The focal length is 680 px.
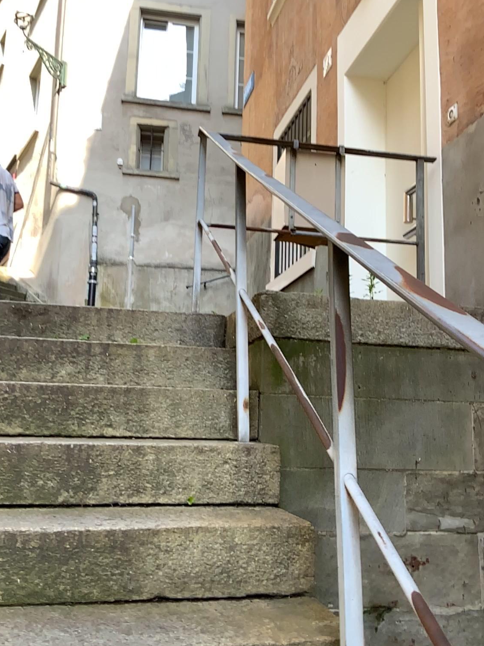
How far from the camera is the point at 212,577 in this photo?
159 cm

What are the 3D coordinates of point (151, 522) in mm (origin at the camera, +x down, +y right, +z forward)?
(466, -210, 1609)

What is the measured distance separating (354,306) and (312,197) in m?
1.24

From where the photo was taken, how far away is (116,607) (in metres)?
1.47

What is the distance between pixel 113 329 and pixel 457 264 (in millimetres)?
1657

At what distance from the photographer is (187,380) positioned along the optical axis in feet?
8.06

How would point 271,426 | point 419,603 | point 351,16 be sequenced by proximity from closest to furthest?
point 419,603, point 271,426, point 351,16

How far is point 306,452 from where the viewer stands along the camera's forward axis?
2321 millimetres

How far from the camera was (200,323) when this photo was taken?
2842mm

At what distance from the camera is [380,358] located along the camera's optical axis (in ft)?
7.89

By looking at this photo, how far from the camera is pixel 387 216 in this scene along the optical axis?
487 centimetres

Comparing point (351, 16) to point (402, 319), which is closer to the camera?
point (402, 319)

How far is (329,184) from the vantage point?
11.1 feet

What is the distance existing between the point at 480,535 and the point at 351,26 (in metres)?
3.57

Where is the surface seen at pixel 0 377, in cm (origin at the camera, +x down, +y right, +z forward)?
(18, -80, 230)

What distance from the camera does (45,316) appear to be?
2724mm

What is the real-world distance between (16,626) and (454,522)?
5.16ft

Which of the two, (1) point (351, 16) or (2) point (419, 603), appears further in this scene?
(1) point (351, 16)

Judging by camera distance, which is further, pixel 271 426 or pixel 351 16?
pixel 351 16

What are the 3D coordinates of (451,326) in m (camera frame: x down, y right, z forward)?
(0.00, 0.24, 0.77)

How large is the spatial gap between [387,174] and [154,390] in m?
3.20

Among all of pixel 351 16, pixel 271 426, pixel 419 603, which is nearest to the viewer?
pixel 419 603

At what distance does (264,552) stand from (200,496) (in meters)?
0.34
